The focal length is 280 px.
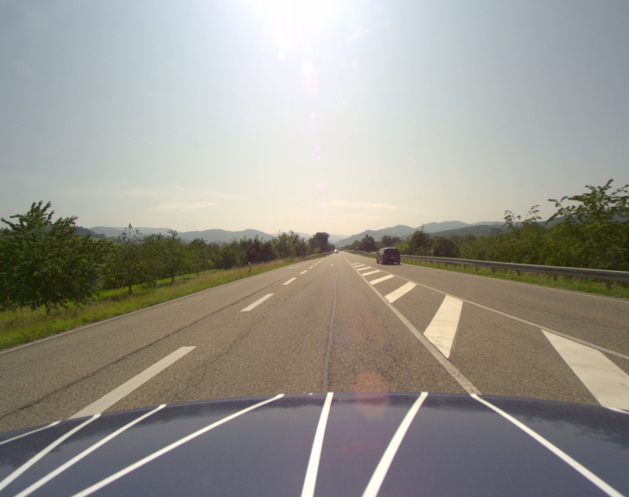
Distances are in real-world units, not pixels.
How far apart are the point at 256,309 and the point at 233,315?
862 mm

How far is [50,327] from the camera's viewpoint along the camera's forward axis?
7061mm

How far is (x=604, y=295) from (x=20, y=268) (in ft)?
96.3

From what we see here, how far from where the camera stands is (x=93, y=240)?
2191 centimetres

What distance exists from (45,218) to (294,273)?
17.5m

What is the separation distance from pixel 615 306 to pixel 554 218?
12.7 m

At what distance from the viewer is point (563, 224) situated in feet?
59.1

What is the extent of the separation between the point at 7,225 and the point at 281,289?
18471 millimetres

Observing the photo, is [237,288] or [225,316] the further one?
[237,288]

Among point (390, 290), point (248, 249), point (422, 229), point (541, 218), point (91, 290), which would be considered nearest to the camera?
point (390, 290)

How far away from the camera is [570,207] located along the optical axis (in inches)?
698

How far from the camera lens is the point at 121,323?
26.2 ft

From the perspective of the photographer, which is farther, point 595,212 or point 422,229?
point 422,229

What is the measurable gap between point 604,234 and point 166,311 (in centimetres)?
2069

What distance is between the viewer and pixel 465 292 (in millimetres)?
9724

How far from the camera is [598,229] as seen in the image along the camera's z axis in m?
14.9

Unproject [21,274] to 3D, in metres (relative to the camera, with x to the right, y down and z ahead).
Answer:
(-18.62, 1.70, 18.90)

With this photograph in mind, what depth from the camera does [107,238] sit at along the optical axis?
2184 cm

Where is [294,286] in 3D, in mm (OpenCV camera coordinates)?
(-907, 1844, 13338)

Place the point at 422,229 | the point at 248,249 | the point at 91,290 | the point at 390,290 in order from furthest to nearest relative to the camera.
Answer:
the point at 248,249 > the point at 422,229 > the point at 91,290 > the point at 390,290

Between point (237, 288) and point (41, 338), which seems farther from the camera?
point (237, 288)

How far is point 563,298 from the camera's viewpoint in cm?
826

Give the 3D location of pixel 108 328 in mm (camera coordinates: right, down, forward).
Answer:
(-5276, 2080, 7485)
